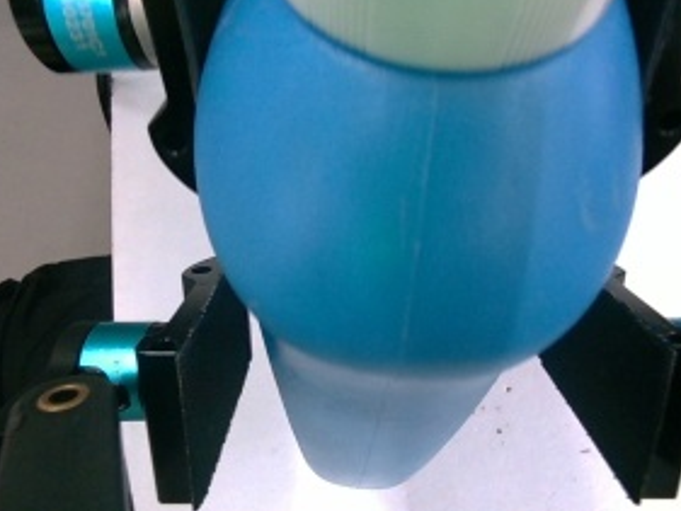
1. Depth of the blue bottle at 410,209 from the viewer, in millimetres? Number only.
46
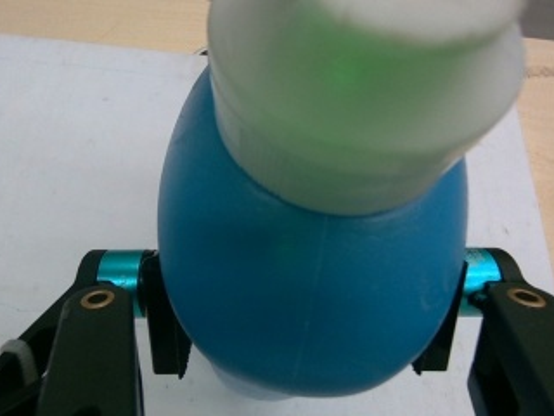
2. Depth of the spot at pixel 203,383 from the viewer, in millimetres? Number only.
194
